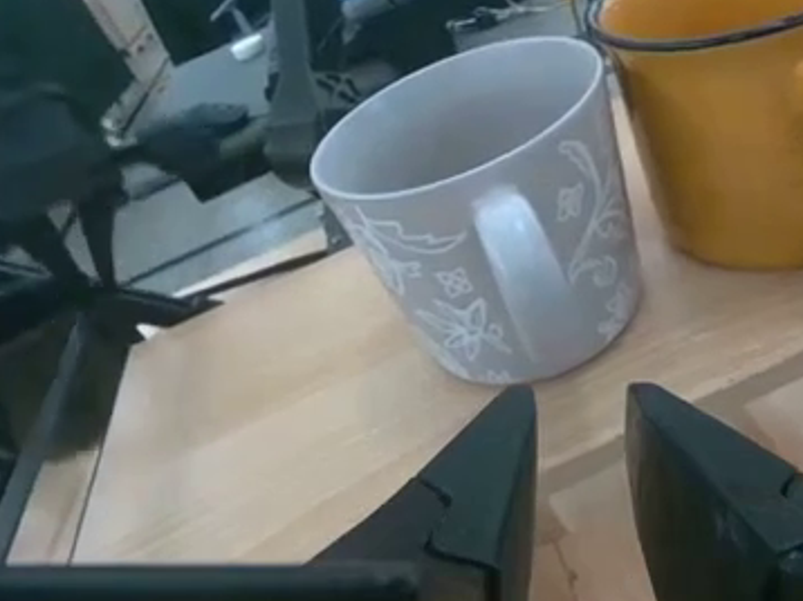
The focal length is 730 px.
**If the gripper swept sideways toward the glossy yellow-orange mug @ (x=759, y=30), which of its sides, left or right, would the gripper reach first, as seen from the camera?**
left

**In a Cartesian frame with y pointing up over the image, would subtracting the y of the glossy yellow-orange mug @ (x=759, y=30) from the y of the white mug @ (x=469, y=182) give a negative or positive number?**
negative

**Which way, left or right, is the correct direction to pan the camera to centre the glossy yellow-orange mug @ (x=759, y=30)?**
right

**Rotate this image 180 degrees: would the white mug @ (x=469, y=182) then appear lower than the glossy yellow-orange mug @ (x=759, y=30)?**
no

